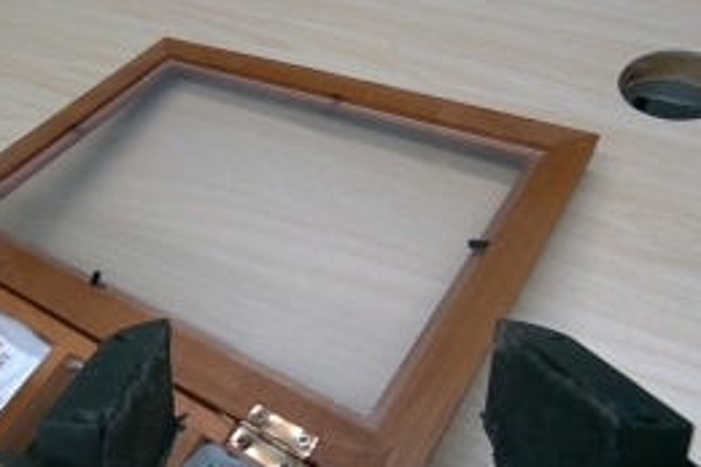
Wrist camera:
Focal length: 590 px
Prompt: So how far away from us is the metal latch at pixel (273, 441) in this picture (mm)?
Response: Approximately 178 mm.

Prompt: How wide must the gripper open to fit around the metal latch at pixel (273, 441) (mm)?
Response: Approximately 15 mm.

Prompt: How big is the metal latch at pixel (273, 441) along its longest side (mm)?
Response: Approximately 22 mm.

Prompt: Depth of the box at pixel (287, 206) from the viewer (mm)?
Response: Approximately 292 mm.

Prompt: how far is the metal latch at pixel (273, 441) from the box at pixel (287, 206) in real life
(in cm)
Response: Approximately 14.8 cm.

